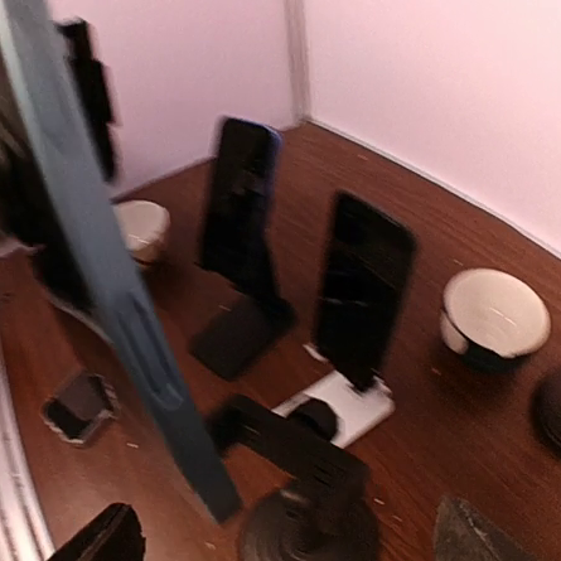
If the gripper moves right in the camera's view, relative to the black phone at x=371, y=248 is it heading toward it or away from it?
toward it

Suppose the picture is shown in a mirror. Does the black phone then appear on the left?
yes

